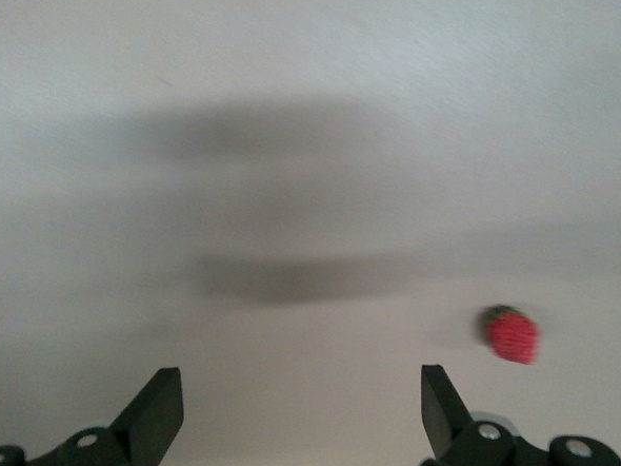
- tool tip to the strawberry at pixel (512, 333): 155 millimeters.
